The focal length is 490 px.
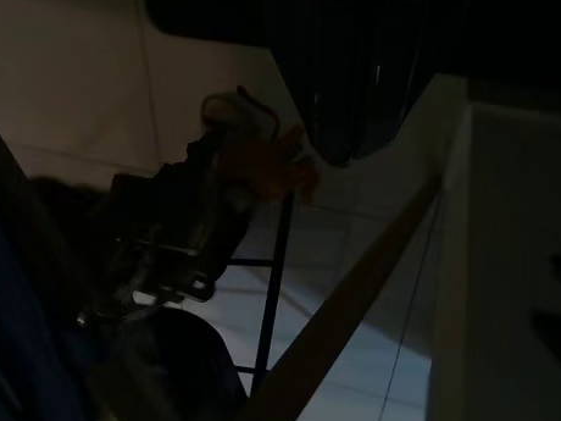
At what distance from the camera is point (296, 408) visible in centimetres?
49.1

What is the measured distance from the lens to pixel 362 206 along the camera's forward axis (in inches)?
37.25

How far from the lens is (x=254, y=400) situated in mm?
479

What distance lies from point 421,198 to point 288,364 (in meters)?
0.407

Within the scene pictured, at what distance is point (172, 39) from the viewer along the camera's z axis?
884 millimetres

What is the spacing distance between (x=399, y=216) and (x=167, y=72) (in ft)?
1.693

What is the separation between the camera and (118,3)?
2.874 feet

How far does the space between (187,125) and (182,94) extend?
6.6 centimetres

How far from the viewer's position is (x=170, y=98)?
0.960m

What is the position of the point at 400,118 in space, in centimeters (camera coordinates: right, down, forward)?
(2.1, -1.6, 8.2)

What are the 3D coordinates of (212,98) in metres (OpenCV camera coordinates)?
(-0.129, -0.214, 0.926)

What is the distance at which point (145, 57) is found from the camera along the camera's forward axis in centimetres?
92.4

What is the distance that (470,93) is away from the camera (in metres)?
0.710

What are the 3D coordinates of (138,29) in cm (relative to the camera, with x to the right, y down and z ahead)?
(-26.1, -33.2, 89.5)

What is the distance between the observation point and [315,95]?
78 millimetres
